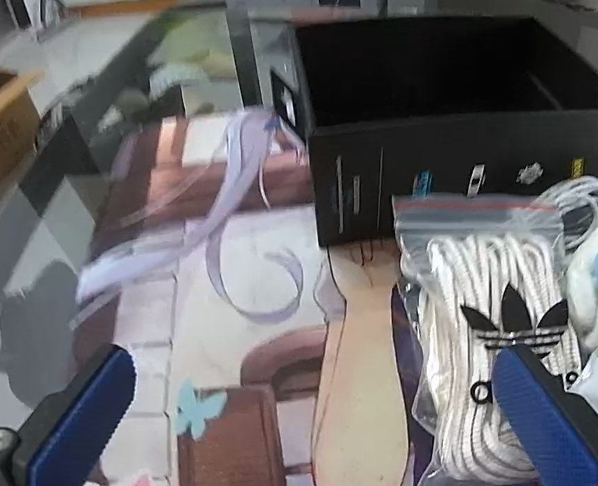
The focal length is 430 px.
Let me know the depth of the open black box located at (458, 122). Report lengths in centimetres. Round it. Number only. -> 16
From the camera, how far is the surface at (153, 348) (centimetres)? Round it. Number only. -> 19
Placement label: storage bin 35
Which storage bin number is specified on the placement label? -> The placement label specifies storage bin 35.
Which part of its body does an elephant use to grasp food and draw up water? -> An elephant uses its trunk.
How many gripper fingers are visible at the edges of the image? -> Two gripper fingers are visible.
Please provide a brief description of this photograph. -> An open black box and a clear plastic bag of white cord rest on a mat printed with an illustration, with blue gripper fingers visible at the lower edges.
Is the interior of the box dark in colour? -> Yes, the interior of the box is dark.
